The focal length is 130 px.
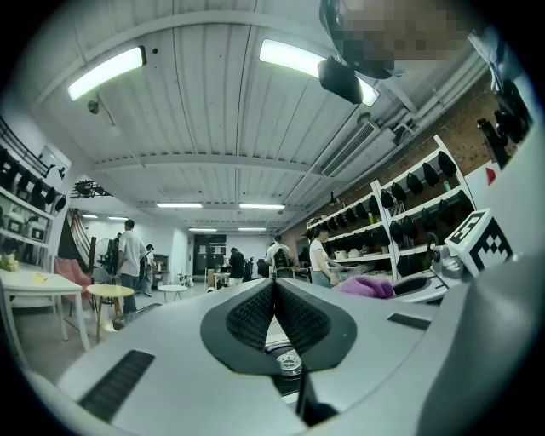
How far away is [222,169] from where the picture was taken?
2486 mm

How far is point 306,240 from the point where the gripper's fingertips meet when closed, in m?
3.996

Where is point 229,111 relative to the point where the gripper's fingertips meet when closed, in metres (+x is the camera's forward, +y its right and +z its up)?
(1.291, -0.574, 1.436)

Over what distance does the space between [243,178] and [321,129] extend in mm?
1908

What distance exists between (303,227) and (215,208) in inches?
121.47

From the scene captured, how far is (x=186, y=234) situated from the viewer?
4738 millimetres

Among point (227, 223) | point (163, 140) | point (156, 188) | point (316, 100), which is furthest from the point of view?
point (227, 223)

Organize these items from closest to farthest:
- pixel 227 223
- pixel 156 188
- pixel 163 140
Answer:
pixel 163 140 → pixel 156 188 → pixel 227 223

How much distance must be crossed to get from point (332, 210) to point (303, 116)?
2462mm

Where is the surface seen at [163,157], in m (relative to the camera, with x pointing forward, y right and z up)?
(1.786, -1.959, 1.047)

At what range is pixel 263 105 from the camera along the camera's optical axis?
4.475ft

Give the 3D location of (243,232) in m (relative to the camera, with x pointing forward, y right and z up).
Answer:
(5.132, -1.171, -0.694)

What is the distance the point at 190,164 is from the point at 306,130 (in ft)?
6.672

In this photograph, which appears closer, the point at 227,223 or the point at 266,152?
the point at 266,152

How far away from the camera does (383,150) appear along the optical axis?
5.397 ft

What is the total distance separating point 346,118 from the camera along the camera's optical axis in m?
1.503

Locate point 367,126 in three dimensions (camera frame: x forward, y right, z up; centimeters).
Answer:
(136.1, 136.4, 126.8)

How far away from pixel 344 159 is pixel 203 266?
546.5 cm

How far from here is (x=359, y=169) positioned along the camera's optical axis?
2183mm

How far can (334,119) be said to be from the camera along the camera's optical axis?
154.2cm

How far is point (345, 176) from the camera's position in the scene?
244.2 cm

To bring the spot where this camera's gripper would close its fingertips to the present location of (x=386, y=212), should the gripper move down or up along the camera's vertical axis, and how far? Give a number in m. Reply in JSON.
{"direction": "up", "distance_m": 0.088}

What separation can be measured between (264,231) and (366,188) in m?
3.894

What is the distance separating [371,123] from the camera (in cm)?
130.9

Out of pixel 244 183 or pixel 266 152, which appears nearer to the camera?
pixel 266 152

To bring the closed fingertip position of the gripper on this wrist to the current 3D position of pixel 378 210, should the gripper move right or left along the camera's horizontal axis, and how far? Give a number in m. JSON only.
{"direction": "right", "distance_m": 1.469}

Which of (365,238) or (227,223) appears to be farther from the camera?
(227,223)
